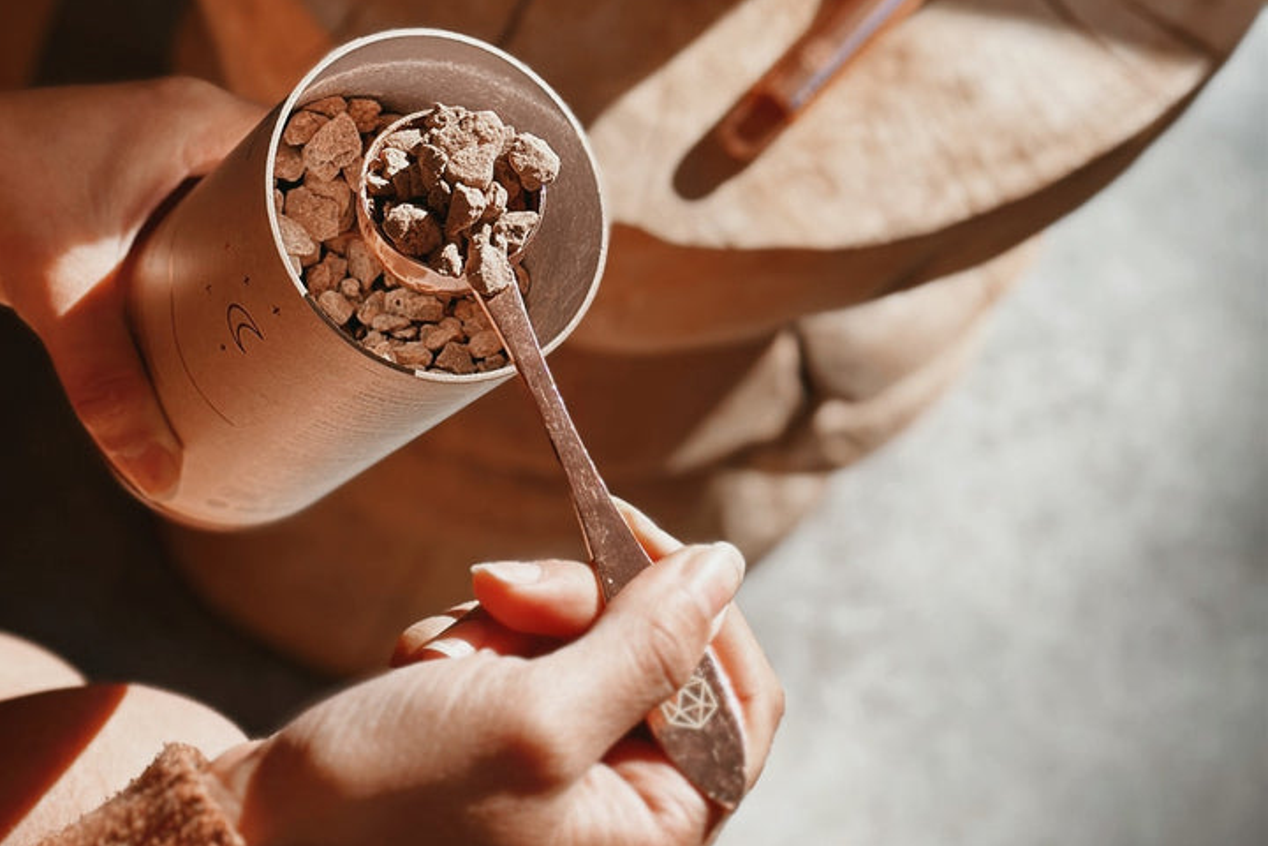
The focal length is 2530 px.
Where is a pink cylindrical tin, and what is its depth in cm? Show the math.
Pixel: (266, 323)
Opposite edges: (157, 508), (534, 74)
Size in the image = sqrt((534 - 157)^2 + (508 - 74)^2) = 575 px
True size ≈ 11.8 cm
Distance from the camera = focal length * true size / size in the image = 2530 * 11.8 / 575 = 51.9 cm
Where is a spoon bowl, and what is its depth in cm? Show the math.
Pixel: (393, 252)
Opposite edges: (360, 170), (474, 291)
Size in the image = sqrt((474 - 360)^2 + (291 - 170)^2) = 166 px
True size ≈ 3.3 cm
Distance from the camera = focal length * true size / size in the image = 2530 * 3.3 / 166 = 50.3 cm
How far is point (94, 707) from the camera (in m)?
0.641
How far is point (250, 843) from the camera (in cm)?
51.6
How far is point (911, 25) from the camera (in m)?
0.725
